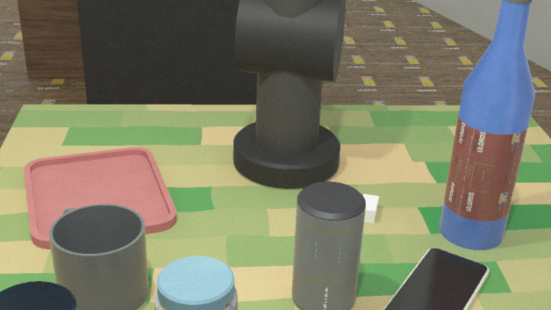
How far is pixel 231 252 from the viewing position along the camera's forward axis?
821 millimetres

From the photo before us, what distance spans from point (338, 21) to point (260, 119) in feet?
0.557

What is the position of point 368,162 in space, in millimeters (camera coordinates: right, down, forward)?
(130, 10, 1015)

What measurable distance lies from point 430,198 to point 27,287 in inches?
21.13

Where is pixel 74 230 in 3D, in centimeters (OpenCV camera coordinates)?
(-20.2, 7.6, 75.1)

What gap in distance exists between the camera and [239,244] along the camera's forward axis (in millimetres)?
834

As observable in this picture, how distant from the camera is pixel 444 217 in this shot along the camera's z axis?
0.854 metres

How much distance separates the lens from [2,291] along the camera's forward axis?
558 millimetres

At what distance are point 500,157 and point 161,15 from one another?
171.1cm

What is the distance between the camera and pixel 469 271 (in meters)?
0.788

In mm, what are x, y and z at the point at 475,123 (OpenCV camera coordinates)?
(213, -34, 773)

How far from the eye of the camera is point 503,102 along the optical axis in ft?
2.459

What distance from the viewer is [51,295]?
555 mm

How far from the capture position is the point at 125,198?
0.908 metres

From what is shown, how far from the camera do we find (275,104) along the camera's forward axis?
922 millimetres
